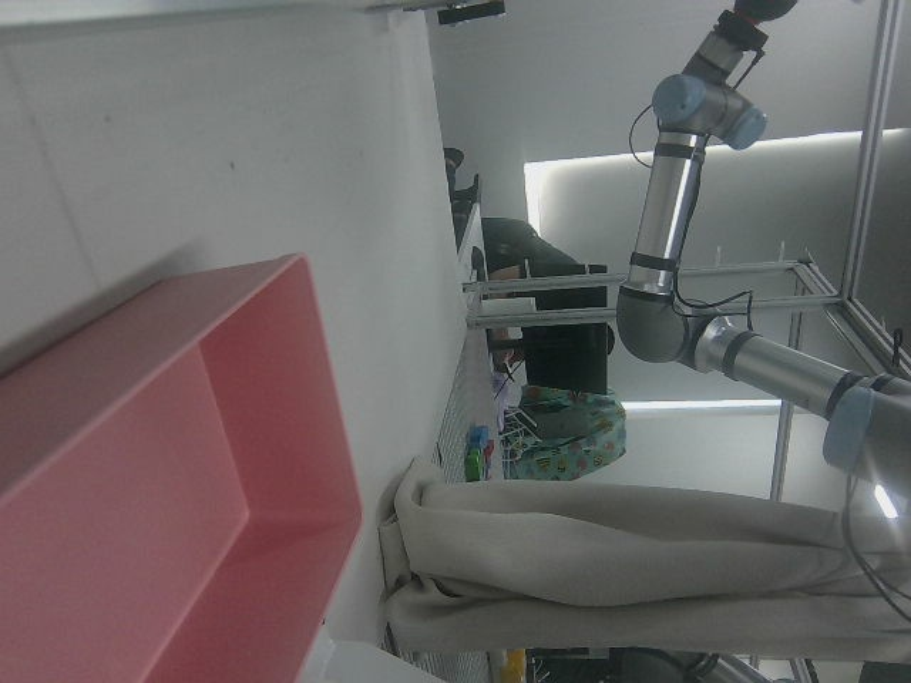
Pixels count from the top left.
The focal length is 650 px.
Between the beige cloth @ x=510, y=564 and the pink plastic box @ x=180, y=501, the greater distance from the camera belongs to the beige cloth.
